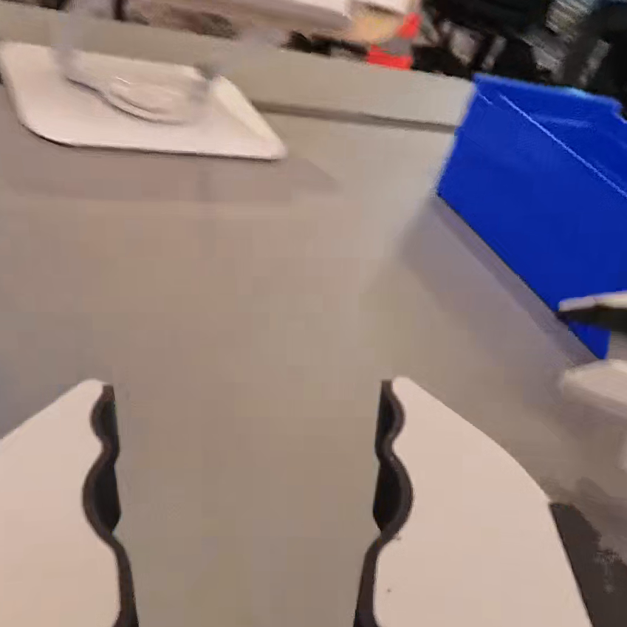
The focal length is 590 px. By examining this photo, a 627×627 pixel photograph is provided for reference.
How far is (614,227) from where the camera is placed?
0.482 m

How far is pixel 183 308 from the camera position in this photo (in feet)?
1.198

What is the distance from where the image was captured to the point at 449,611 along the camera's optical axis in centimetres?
6.9

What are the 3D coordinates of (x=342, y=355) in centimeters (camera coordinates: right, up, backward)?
(1.7, -3.1, -38.5)

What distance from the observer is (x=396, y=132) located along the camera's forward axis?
28.84 inches

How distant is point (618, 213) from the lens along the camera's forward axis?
18.90 inches

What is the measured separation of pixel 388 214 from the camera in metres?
0.562

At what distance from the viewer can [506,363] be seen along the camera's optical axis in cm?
44.4

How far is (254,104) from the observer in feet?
2.138

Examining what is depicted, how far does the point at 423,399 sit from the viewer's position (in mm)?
116
